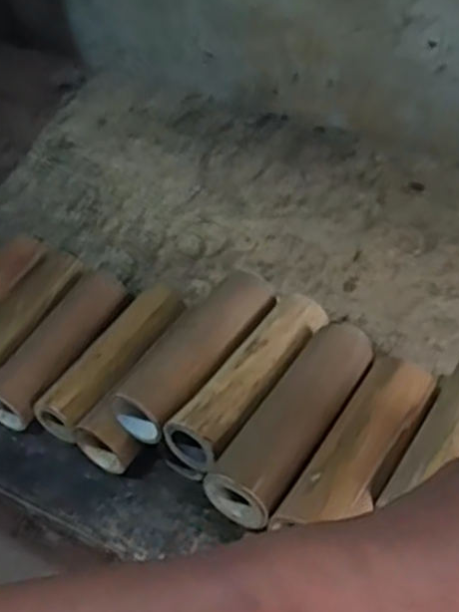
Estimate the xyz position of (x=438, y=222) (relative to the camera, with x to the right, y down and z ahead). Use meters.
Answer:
(0.247, -0.097, 0.894)

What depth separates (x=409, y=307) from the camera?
2.612 feet

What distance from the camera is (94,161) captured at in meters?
1.00

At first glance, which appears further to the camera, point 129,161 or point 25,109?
point 25,109

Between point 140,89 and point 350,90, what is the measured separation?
32.9 centimetres

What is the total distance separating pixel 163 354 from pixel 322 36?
0.58m

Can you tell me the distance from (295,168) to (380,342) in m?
0.32

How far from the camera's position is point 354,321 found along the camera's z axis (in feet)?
2.58

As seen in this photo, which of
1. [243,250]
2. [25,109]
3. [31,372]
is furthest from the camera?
[25,109]

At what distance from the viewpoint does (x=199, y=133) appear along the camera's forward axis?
1041mm

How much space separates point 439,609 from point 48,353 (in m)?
0.51

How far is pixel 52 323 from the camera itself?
0.73 metres

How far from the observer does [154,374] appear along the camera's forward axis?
595 millimetres

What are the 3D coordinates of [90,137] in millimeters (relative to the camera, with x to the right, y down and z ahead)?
(-196, -236, 1040)

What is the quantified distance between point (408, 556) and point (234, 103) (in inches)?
36.22

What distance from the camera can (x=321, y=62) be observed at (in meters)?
1.02

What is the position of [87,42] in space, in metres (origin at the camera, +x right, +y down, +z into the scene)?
(-0.221, -0.407, 1.156)

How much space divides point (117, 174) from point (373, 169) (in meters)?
0.34

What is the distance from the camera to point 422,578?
10.57 inches

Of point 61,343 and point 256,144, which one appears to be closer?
point 61,343

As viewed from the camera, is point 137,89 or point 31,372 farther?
point 137,89

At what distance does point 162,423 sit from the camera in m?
0.59

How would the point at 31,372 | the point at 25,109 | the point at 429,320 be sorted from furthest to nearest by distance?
1. the point at 25,109
2. the point at 429,320
3. the point at 31,372
